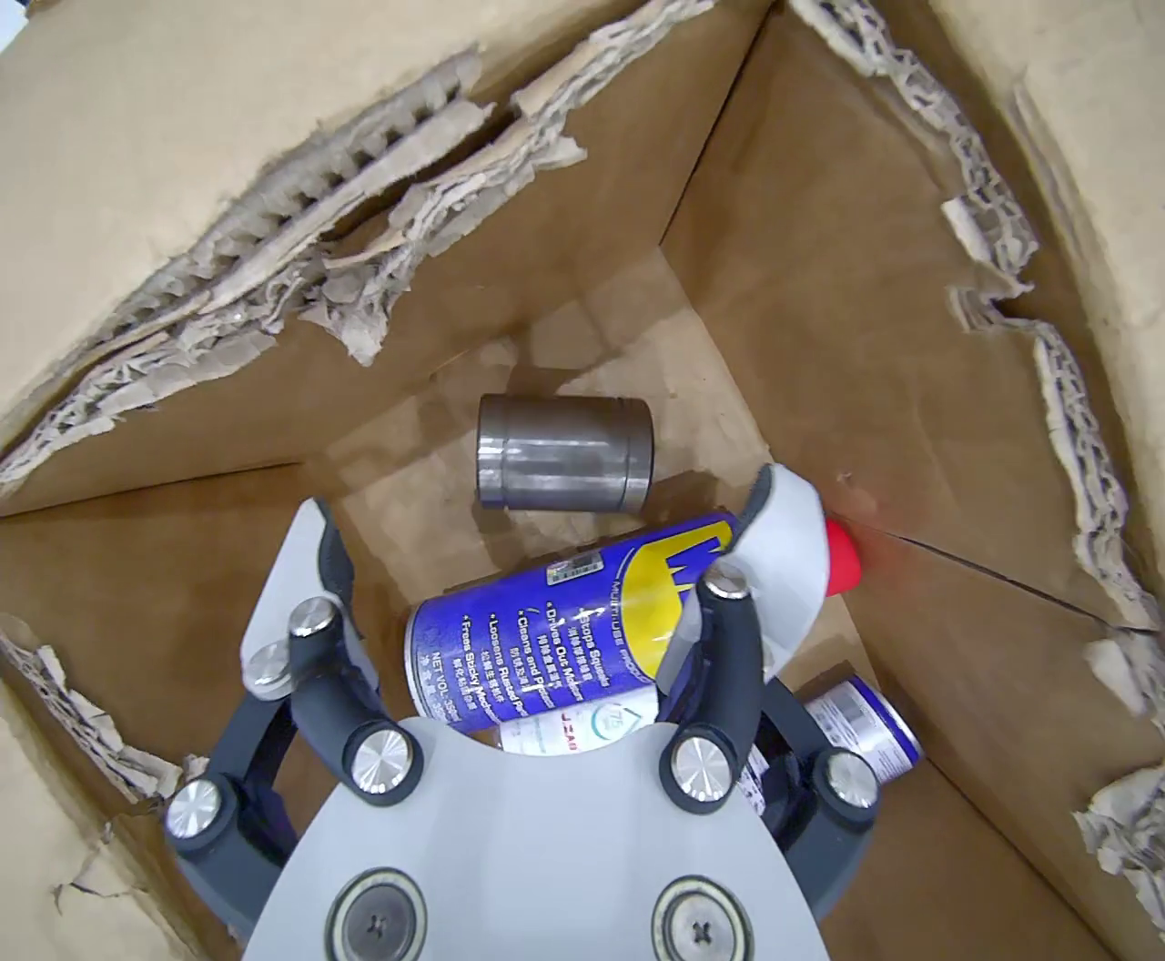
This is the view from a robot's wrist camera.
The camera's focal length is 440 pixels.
- the short grey metal cylinder located at <563, 453> span across (inches): 1.9
- the short grey metal cylinder located at <563, 453> real-world length (inches): 2.8
- range the short grey metal cylinder located at <563, 453> to the white bottle located at <570, 726> (inches): 5.1
